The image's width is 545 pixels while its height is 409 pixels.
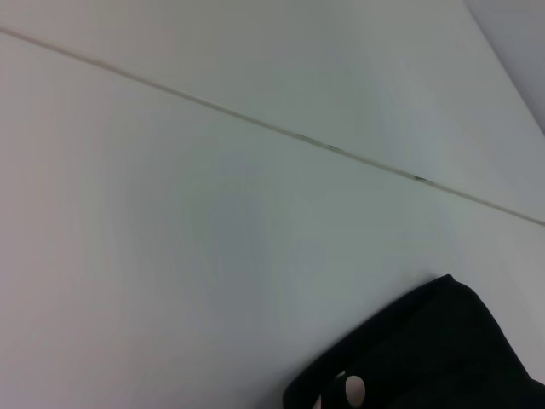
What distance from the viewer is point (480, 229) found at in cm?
47.7

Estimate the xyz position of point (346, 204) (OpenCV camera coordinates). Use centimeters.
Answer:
(5.4, -0.2, 35.1)

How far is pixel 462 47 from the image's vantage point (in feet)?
2.518

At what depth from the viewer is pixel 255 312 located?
0.251m

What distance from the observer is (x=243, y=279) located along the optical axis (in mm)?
256

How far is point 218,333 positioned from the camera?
0.231 meters

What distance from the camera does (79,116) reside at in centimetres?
24.3

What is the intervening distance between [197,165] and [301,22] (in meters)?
0.229

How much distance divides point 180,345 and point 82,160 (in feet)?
0.301

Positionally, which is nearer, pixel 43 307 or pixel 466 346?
pixel 43 307

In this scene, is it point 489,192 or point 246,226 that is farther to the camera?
point 489,192

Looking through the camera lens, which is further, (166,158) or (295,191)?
(295,191)

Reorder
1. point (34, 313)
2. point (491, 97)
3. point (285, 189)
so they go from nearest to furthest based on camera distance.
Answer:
point (34, 313), point (285, 189), point (491, 97)

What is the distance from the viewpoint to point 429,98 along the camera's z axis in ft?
1.841

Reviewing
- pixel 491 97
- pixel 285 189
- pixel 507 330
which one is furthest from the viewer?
pixel 491 97

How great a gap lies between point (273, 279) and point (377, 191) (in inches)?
5.90

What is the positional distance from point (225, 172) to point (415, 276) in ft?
0.528

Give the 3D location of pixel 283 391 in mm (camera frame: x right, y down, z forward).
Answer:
(8, 84, 238)

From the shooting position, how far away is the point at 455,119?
22.88 inches

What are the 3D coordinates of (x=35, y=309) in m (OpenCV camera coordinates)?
(-0.082, 0.036, 0.185)

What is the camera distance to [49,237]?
0.203 metres

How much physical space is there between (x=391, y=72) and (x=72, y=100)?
365mm

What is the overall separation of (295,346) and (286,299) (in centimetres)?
2.4
